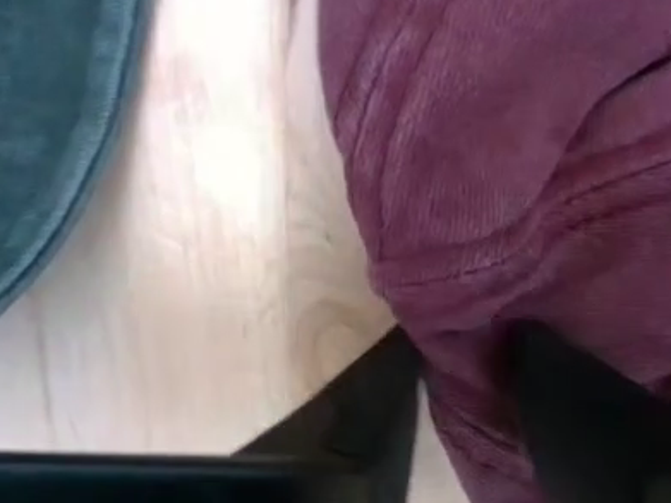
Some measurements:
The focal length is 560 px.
What's the z-distance of the surface at (x=337, y=35) from the camera (centimetres)?
10.5

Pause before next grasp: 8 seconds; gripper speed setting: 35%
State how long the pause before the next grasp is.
The pause before the next grasp is 8 seconds.

Has the surface at (x=114, y=268) got more than 8.8 cm of space between it and the camera?
yep

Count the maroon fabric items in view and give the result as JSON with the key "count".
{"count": 1}

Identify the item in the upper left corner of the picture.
It is a piece of blue-green denim-like fabric with a stitched, curved edge.

How far is the surface at (x=227, y=430) from me, looking through this camera (centimetres)?
12.1

What's the z-distance of the cloth @ (x=465, y=423) from the camera (centimetres)?
11.0

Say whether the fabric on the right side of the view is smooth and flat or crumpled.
Crumpled, with folds

